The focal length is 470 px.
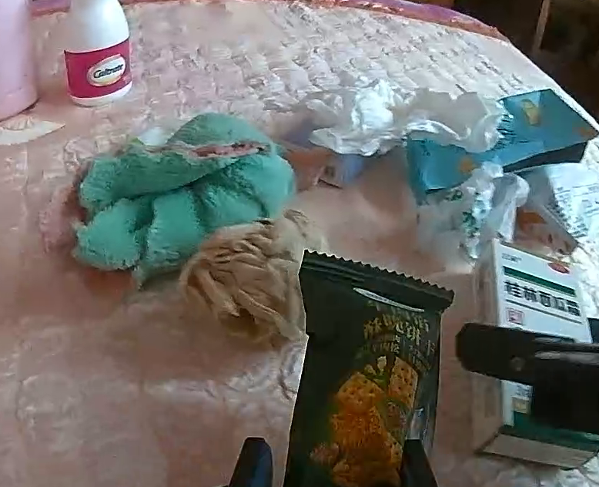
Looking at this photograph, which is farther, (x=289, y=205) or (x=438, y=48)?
(x=438, y=48)

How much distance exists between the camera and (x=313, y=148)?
267 mm

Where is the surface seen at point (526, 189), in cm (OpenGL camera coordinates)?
(12.4, 3.4, -24.2)

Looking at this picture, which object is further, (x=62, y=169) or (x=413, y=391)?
(x=62, y=169)

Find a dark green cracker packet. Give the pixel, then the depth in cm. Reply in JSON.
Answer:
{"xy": [366, 398], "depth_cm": 11.2}

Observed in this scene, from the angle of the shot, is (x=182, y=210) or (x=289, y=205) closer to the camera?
(x=182, y=210)

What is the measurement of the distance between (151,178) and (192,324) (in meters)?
0.063

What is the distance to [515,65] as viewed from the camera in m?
0.547

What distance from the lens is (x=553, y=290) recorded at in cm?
19.6

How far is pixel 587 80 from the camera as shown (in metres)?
1.307

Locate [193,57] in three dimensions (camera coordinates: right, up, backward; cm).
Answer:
(-9.6, 17.2, -40.2)

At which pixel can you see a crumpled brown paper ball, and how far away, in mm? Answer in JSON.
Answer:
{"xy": [246, 291], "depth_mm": 167}

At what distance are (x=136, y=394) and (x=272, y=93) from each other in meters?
0.261

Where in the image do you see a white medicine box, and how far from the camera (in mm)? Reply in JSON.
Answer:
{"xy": [539, 307], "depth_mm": 188}

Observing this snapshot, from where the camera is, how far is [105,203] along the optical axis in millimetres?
179

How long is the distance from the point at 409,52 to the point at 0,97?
1.310 feet

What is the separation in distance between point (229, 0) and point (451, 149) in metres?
0.432

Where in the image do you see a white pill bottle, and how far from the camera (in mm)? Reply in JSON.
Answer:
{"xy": [95, 38], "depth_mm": 291}

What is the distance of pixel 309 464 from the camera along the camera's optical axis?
0.103 meters

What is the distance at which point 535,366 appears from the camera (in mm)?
112

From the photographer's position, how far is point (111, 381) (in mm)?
171
